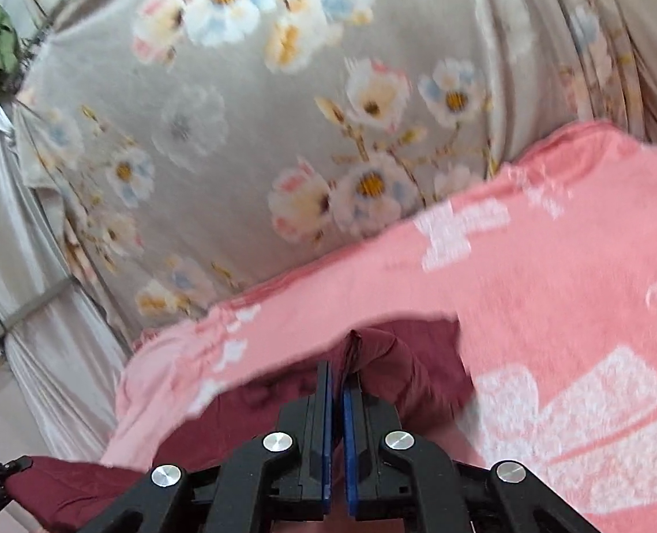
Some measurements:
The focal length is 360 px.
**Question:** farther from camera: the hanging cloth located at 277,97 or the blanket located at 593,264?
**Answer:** The hanging cloth.

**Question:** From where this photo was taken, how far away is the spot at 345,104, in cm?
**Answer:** 76.1 cm.

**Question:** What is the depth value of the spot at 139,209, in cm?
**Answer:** 89.2 cm.

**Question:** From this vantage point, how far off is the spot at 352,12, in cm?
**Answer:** 65.9 cm.

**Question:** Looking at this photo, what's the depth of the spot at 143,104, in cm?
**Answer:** 74.5 cm.

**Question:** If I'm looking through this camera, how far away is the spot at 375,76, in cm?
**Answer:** 73.3 cm.

